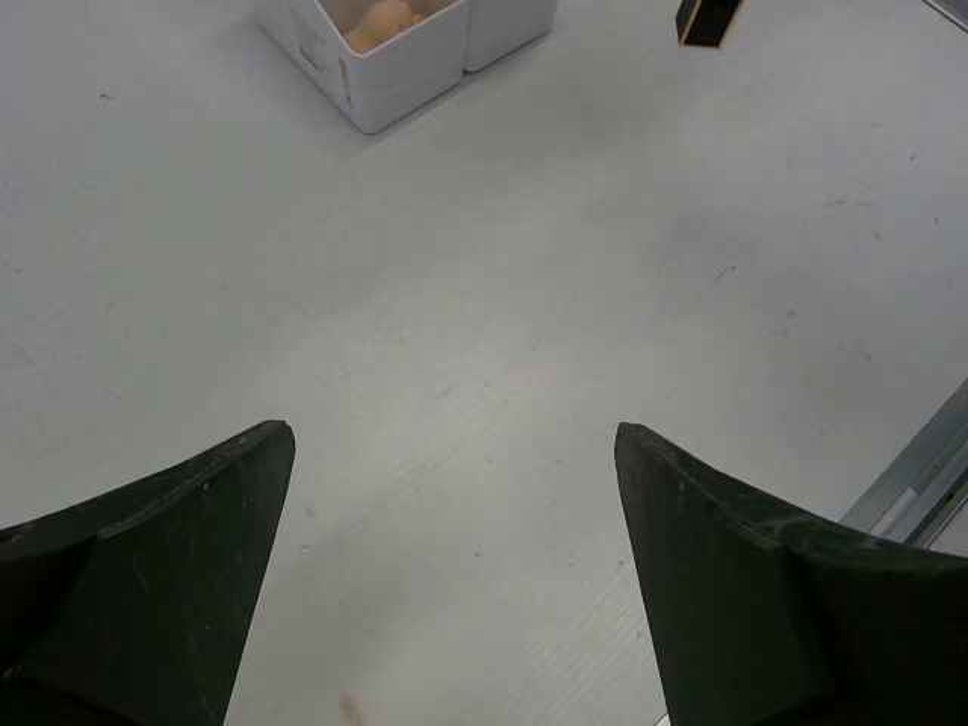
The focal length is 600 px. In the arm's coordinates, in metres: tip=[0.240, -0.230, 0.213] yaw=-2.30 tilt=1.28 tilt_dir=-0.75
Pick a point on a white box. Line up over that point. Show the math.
White box: pixel (384, 83)
Where the gripper would land: (433, 533)
Error right in the image ≈ -0.042 m
Error up in the image ≈ 0.274 m
Image right, in the arm's axes = (cos(yaw), sin(yaw)) = (cos(-2.30), sin(-2.30)) = (-0.666, -0.746)
Image up, in the arm's axes = (-sin(yaw), cos(yaw)) = (0.746, -0.666)
Move = error right · image right + error up · image up = -0.042 · (-0.666, -0.746) + 0.274 · (0.746, -0.666) = (0.232, -0.151) m
New position = tip + move = (0.240, -0.230) + (0.232, -0.151) = (0.472, -0.381) m
Distance to move = √(0.232² + (-0.151)²) = 0.277 m
Already lined up (within 0.02 m)? 0.277 ≥ 0.02, so no
